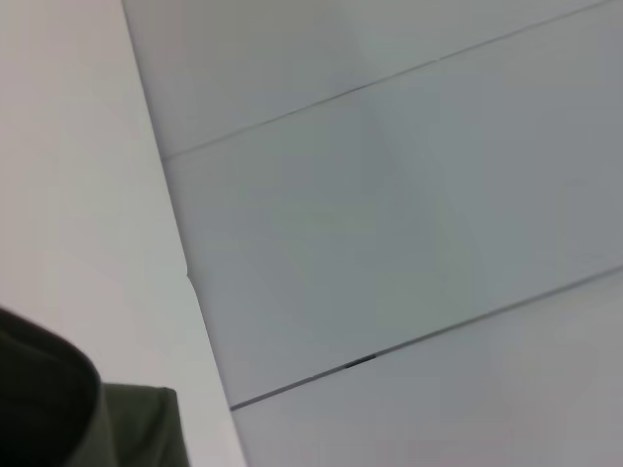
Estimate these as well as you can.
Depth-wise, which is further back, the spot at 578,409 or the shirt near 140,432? the spot at 578,409
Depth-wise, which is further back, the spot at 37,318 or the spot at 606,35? the spot at 606,35
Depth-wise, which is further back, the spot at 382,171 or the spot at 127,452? the spot at 382,171
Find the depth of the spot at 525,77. around 0.83 m
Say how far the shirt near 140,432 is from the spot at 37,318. around 0.13 m
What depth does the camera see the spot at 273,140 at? around 0.86 m
